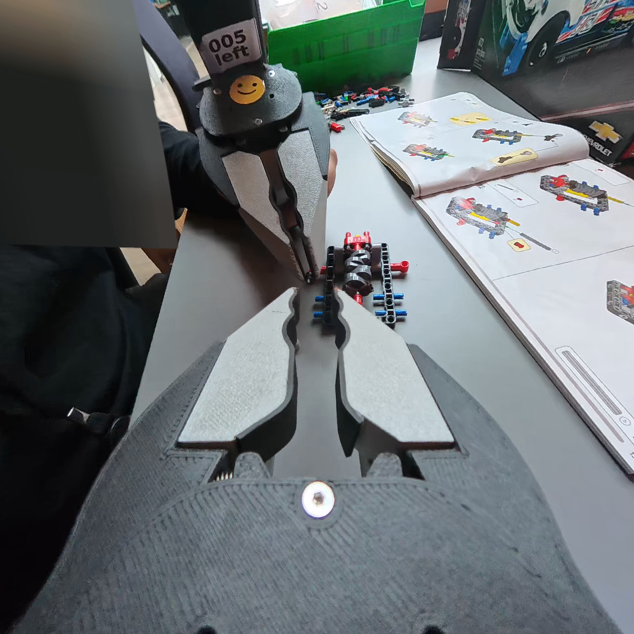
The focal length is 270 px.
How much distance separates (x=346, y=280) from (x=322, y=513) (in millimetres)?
164

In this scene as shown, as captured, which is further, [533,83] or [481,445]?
[533,83]

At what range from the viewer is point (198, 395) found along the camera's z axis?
7.5cm

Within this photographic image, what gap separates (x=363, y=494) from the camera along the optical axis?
0.051m

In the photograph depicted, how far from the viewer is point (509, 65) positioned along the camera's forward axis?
0.400 m

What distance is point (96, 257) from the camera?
296 mm

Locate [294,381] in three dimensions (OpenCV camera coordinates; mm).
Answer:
(-7, 19, 80)

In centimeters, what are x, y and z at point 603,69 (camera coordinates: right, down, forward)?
(29.4, -25.4, 27.2)

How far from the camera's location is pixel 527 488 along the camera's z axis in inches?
2.18

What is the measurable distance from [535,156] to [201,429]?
390 mm

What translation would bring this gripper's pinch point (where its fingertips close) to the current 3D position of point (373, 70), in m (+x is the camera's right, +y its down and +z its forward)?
(0.111, -0.469, 0.368)

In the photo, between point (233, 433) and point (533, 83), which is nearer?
point (233, 433)

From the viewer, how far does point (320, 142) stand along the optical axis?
0.588ft

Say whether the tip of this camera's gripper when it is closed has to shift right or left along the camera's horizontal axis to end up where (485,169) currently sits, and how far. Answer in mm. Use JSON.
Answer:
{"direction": "right", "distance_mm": 179}

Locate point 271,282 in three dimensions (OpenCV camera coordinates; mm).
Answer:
(-43, -33, 252)

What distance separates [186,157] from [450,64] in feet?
1.804

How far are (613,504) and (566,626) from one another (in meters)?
0.152

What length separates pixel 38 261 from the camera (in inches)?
9.20

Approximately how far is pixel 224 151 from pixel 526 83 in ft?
1.494

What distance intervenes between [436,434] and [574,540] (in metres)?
0.132

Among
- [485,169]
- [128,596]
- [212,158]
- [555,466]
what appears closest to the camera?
[128,596]

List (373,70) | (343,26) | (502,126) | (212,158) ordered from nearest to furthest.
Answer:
(212,158) < (502,126) < (343,26) < (373,70)

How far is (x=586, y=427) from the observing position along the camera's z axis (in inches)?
5.92

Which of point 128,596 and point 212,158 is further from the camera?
point 212,158

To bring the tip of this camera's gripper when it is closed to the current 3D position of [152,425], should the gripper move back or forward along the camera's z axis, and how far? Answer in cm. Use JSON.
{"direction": "back", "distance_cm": 8.6}

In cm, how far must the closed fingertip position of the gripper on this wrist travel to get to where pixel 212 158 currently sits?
12.3

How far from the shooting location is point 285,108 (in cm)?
18.2
